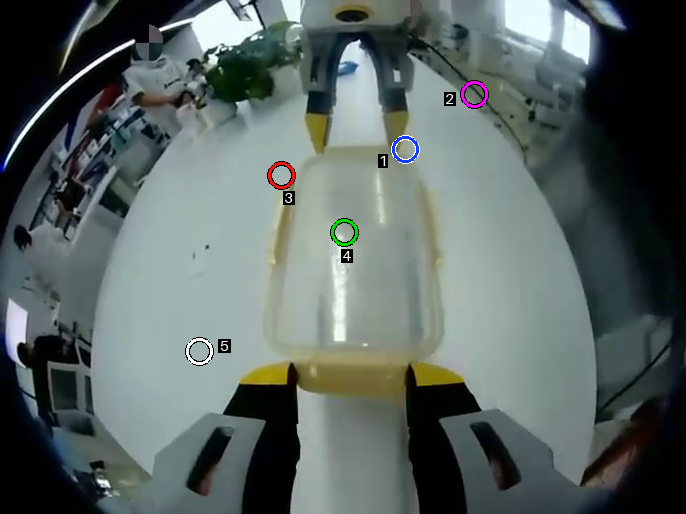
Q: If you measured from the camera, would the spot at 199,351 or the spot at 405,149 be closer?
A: The spot at 199,351
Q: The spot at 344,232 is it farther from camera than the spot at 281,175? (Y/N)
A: N
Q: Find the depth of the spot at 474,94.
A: ~170.2 cm
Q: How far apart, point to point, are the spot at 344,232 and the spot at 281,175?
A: ~24.4 cm
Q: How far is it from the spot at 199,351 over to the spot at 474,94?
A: ~285.7 cm
